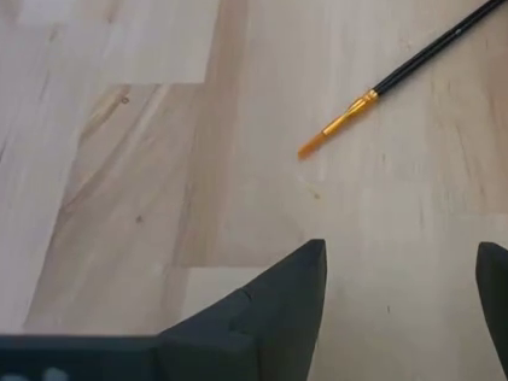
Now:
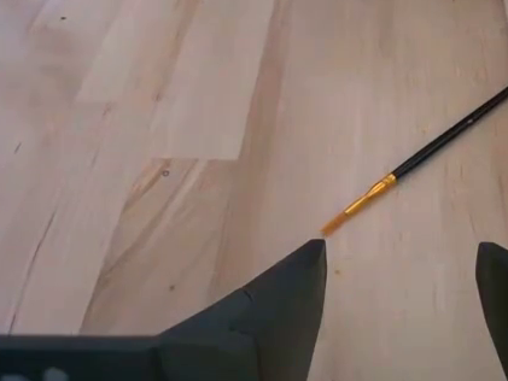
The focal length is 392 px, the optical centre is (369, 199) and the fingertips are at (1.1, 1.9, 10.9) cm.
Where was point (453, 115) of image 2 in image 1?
[438, 26]
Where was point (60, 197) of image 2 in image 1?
[10, 128]
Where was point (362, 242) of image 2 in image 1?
[342, 165]
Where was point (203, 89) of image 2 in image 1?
[161, 9]
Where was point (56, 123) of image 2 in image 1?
out of view
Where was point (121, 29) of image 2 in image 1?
out of view
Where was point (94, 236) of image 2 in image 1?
[52, 168]
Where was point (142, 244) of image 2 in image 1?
[104, 175]
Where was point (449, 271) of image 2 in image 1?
[436, 193]
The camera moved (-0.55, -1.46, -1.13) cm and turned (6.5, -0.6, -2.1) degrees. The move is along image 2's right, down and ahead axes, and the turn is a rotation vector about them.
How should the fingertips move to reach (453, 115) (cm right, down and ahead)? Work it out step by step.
Same point in image 1: (438, 26)
Lens distortion: small
With the camera's turn undone = (438, 26) rotated by (-6.5, 0.6, 2.1) degrees = (445, 79)
Shift in y = 79 - 115 = -36 px
Pixels from centre = 79 - 199 = -120 px
Depth = (focal length × move down - pixels from centre × move ahead) / shift = (392 × (-1.46) - (-120) × (-1.13)) / (-36) = (-572.32 - 135.6) / (-36) = -707.92 / (-36) = 19.7 cm
Right of the camera = (x - centre x) × depth / focal length = (453 - 369) × 19.7 / 392 = 4.2 cm
Down from the camera = (y - centre y) × depth / focal length = (115 - 199) × 19.7 / 392 = -4.2 cm
From the fingertips = (right, down, depth) - fingertips = (4.2, -4.2, 19.7) - (1.1, 1.9, 10.9) = (3.1, -6.1, 8.8) cm
Would closing now pinch that exact spot? no
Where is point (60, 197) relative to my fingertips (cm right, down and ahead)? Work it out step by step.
Same point in image 1: (10, 128)
Lens distortion: small
With the camera's turn undone = (10, 128) rotated by (-6.5, 0.6, 2.1) degrees = (25, 161)
Shift in y = 161 - 197 = -36 px
Pixels from centre = 161 - 199 = -38 px
Depth = (focal length × move down - pixels from centre × move ahead) / shift = (392 × (-1.46) - (-38) × (-1.13)) / (-36) = (-572.32 - 42.94) / (-36) = -615.26 / (-36) = 17.1 cm
Right of the camera ≈ -13.7 cm
Down from the camera ≈ -0.1 cm
From the fingertips = (right, down, depth) - fingertips = (-13.7, -0.1, 17.1) - (1.1, 1.9, 10.9) = (-14.8, -2.0, 6.2) cm
Would closing now pinch that exact spot? no
